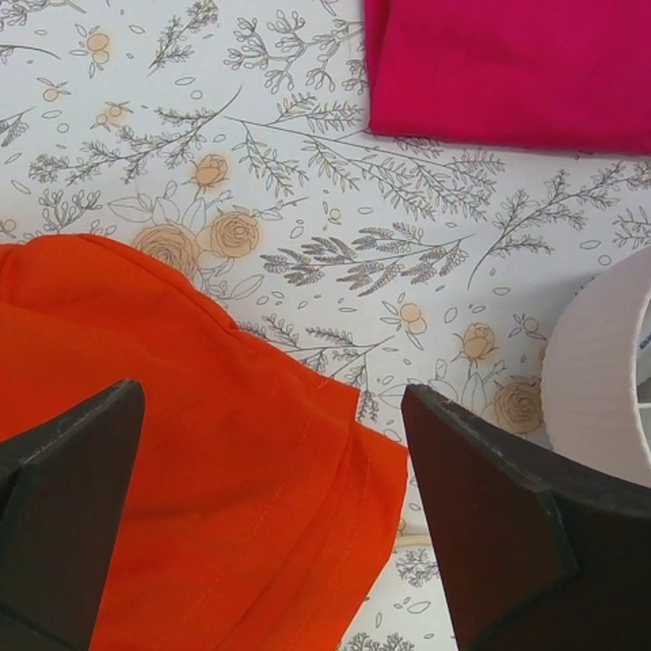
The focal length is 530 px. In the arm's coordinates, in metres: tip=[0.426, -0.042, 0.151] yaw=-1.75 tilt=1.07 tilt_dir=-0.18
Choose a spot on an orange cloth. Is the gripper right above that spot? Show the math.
Orange cloth: at (265, 498)
Going straight down, the gripper lands at: (276, 410)
Gap right in the image ≈ -0.004 m
Gap up in the image ≈ -0.037 m
Image right, in the arm's axes = (cos(yaw), sin(yaw)) = (cos(-1.75), sin(-1.75)) = (-0.178, -0.984)
Image up, in the arm's axes = (-sin(yaw), cos(yaw)) = (0.984, -0.178)
Move = gap right × image right + gap up × image up = -0.004 × (-0.178, -0.984) + (-0.037) × (0.984, -0.178) = (-0.036, 0.011) m
Goal = tip + move = (0.426, -0.042) + (-0.036, 0.011) = (0.390, -0.031) m
Distance to move = √((-0.036)² + 0.011²) = 0.038 m
Lined up (within 0.02 m)? 0.038 ≥ 0.02, so no
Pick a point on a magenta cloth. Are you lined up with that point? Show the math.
Magenta cloth: at (620, 75)
Going straight down, the gripper lands at: (276, 410)
Gap right in the image ≈ 0.182 m
Gap up in the image ≈ 0.176 m
Image right, in the arm's axes = (cos(yaw), sin(yaw)) = (cos(-1.75), sin(-1.75)) = (-0.178, -0.984)
Image up, in the arm's axes = (-sin(yaw), cos(yaw)) = (0.984, -0.178)
Move = gap right × image right + gap up × image up = 0.182 × (-0.178, -0.984) + 0.176 × (0.984, -0.178) = (0.141, -0.210) m
Goal = tip + move = (0.426, -0.042) + (0.141, -0.210) = (0.567, -0.252) m
Distance to move = √(0.141² + (-0.210)²) = 0.253 m
Lined up (within 0.02 m)? 0.253 ≥ 0.02, so no
